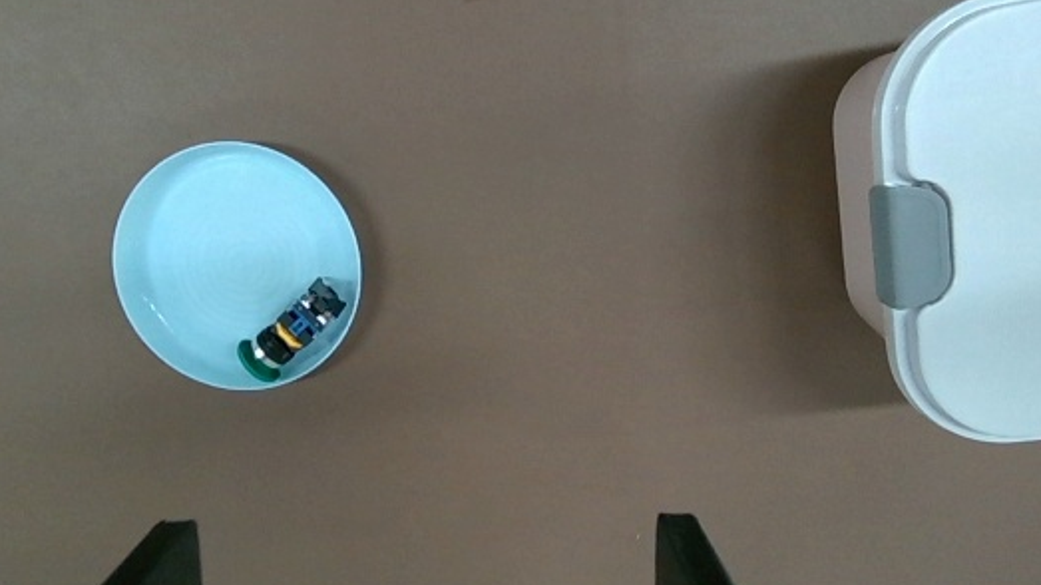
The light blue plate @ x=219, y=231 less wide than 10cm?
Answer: no
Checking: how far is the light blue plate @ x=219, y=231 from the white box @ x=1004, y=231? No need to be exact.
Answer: approx 50cm
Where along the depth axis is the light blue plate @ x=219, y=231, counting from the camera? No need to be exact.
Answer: 57cm.
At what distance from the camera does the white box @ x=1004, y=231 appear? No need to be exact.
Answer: Around 39cm.
